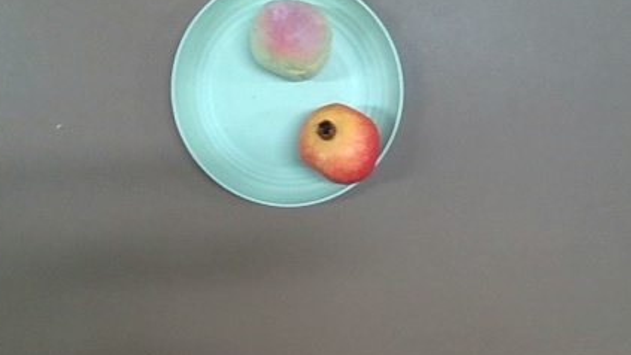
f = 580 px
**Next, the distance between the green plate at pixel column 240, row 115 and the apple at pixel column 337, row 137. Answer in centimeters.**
11.9 centimeters.

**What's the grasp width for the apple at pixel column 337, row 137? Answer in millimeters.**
75 millimeters.

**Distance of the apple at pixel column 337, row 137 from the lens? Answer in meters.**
0.525 meters.

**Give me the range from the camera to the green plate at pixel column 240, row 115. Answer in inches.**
23.1 inches.

